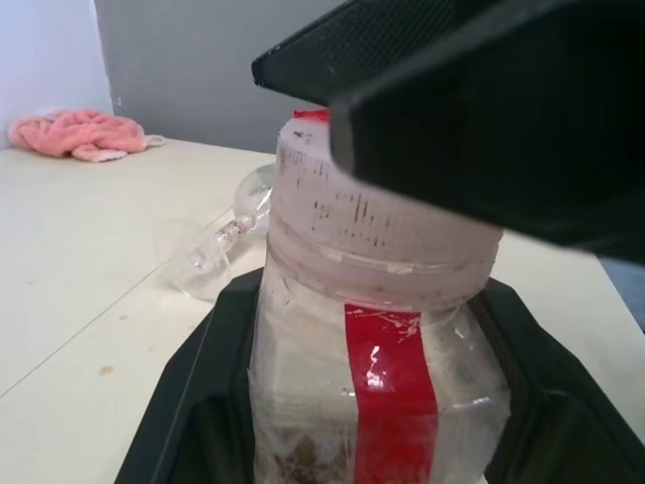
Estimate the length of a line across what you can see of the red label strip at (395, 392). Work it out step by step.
Real size ≈ 1.1 cm
Edge pixels: (356, 395), (433, 391)
Apparent size = √((433 - 356)² + (395 - 391)²) = 77 px
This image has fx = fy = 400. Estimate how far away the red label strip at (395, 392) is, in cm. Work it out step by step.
Depth = focal length · real size / apparent size = 400 · 1.1 / 77 = 5.7 cm
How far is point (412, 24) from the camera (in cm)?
7.6
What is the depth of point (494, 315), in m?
0.067
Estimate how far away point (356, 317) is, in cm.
6.3
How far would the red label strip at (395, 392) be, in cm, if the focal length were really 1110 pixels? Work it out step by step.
Depth = focal length · real size / apparent size = 1110 · 1.1 / 77 = 15.9 cm
